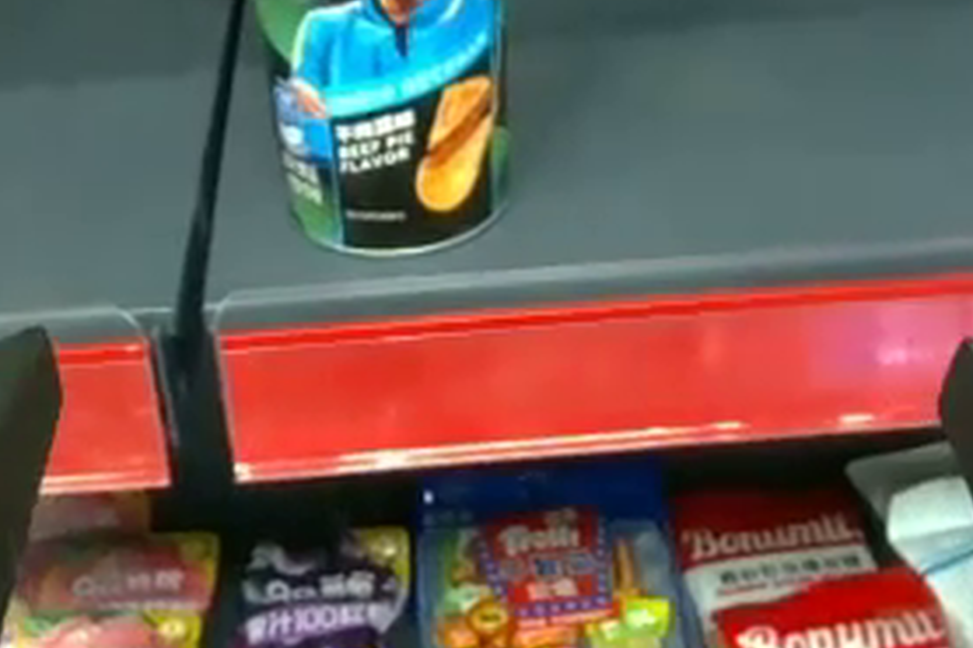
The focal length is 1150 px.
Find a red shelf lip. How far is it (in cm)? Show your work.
Position in the image: (600, 376)
Opposite edges: (880, 280), (892, 430)
Apparent size = sqrt((892 - 880)**2 + (430 - 280)**2) = 150 px
Actual size ~ 4.0 cm
Distance from the camera = focal length * actual size / apparent size = 1150 * 4.0 / 150 = 30.7 cm
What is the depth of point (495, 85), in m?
0.297
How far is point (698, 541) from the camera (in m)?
0.727
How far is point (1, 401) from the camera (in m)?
0.111
